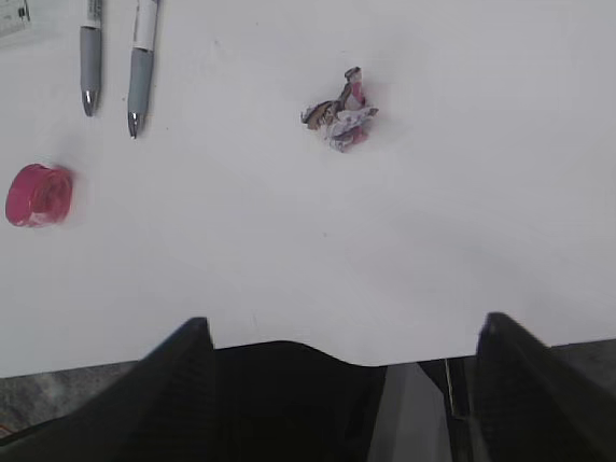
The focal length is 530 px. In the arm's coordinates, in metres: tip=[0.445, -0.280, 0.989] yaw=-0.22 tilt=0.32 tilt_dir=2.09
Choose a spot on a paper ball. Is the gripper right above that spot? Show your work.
Paper ball: at (341, 111)
Spot straight below the gripper: (410, 198)
Gap right in the image: about -0.033 m
Gap up in the image: about 0.051 m
Image right, in the arm's axes = (cos(yaw), sin(yaw)) = (cos(-0.22), sin(-0.22)) = (0.976, -0.218)
Image up, in the arm's axes = (-sin(yaw), cos(yaw)) = (0.218, 0.976)
Move = gap right * image right + gap up * image up = -0.033 * (0.976, -0.218) + 0.051 * (0.218, 0.976) = (-0.021, 0.057) m
Target = tip + move = (0.445, -0.280) + (-0.021, 0.057) = (0.424, -0.223) m
Distance to move = sqrt((-0.021)^2 + 0.057^2) = 0.061 m
Lined up (within 0.02 m)? 0.061 >= 0.02, so no
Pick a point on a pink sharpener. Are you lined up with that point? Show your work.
Pink sharpener: at (38, 193)
Spot straight below the gripper: (410, 198)
Gap right in the image: about -0.231 m
Gap up in the image: about 0.001 m
Image right, in the arm's axes = (cos(yaw), sin(yaw)) = (cos(-0.22), sin(-0.22)) = (0.976, -0.218)
Image up, in the arm's axes = (-sin(yaw), cos(yaw)) = (0.218, 0.976)
Move = gap right * image right + gap up * image up = -0.231 * (0.976, -0.218) + 0.001 * (0.218, 0.976) = (-0.225, 0.051) m
Target = tip + move = (0.445, -0.280) + (-0.225, 0.051) = (0.220, -0.229) m
Distance to move = sqrt((-0.225)^2 + 0.051^2) = 0.231 m
Lined up (within 0.02 m)? 0.231 >= 0.02, so no
